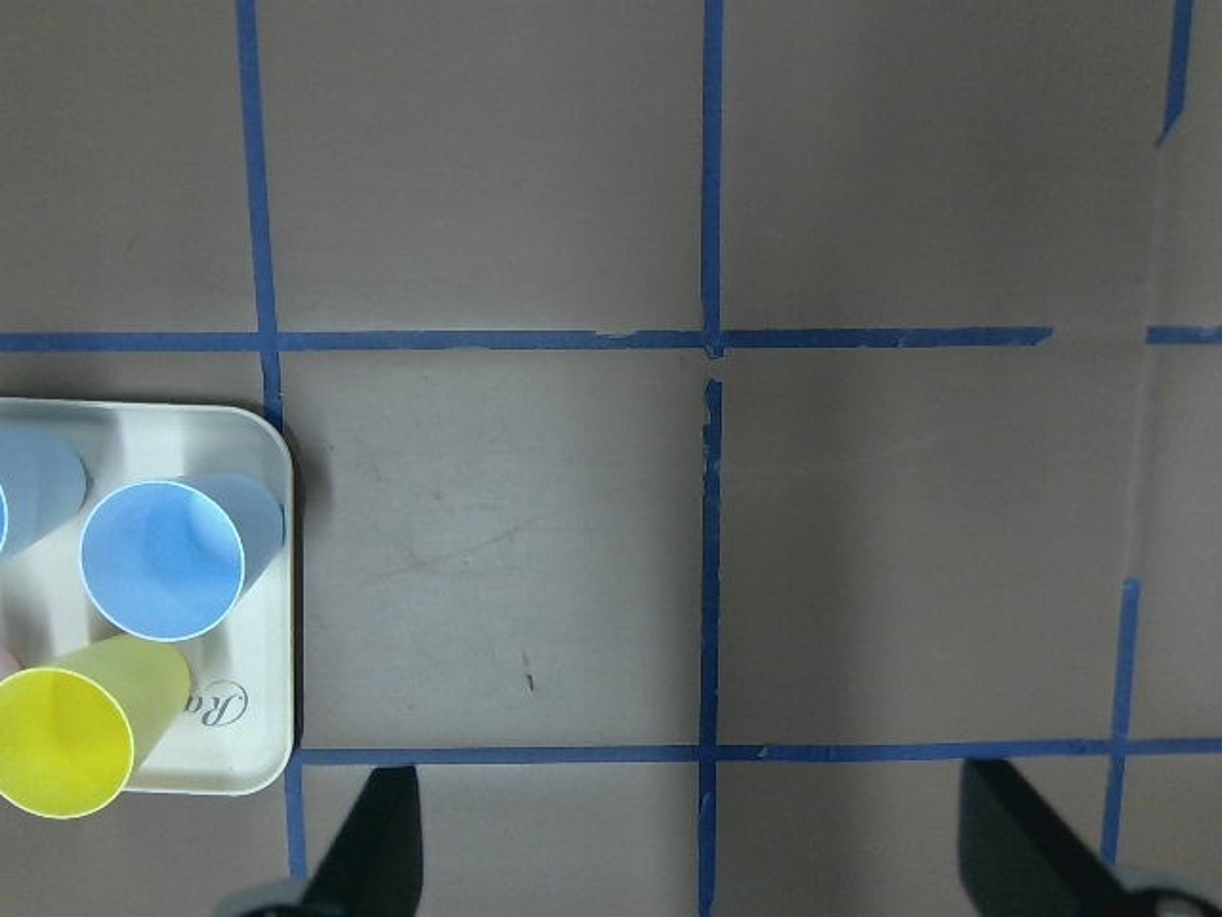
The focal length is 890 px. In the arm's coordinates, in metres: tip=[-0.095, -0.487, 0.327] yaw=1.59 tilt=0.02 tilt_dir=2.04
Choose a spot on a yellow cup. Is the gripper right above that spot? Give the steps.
Yellow cup: pixel (86, 715)
Going straight down, the gripper lands at: (633, 503)
Gap right in the image ≈ -0.294 m
Gap up in the image ≈ -0.102 m
Image right, in the arm's axes = (cos(yaw), sin(yaw)) = (cos(1.59), sin(1.59)) = (-0.019, 1.000)
Image up, in the arm's axes = (-sin(yaw), cos(yaw)) = (-1.000, -0.019)
Move = gap right × image right + gap up × image up = -0.294 × (-0.019, 1.000) + (-0.102) × (-1.000, -0.019) = (0.108, -0.292) m
Target = tip + move = (-0.095, -0.487) + (0.108, -0.292) = (0.013, -0.779) m
Length of the move = √(0.108² + (-0.292)²) = 0.311 m
Lined up (within 0.02 m)? 0.311 ≥ 0.02, so no
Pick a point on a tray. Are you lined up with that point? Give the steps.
Tray: pixel (226, 746)
Going straight down, the gripper lands at: (633, 503)
Gap right in the image ≈ -0.236 m
Gap up in the image ≈ -0.135 m
Image right, in the arm's axes = (cos(yaw), sin(yaw)) = (cos(1.59), sin(1.59)) = (-0.019, 1.000)
Image up, in the arm's axes = (-sin(yaw), cos(yaw)) = (-1.000, -0.019)
Move = gap right × image right + gap up × image up = -0.236 × (-0.019, 1.000) + (-0.135) × (-1.000, -0.019) = (0.139, -0.233) m
Target = tip + move = (-0.095, -0.487) + (0.139, -0.233) = (0.044, -0.720) m
Length of the move = √(0.139² + (-0.233)²) = 0.271 m
Lined up (within 0.02 m)? 0.271 ≥ 0.02, so no
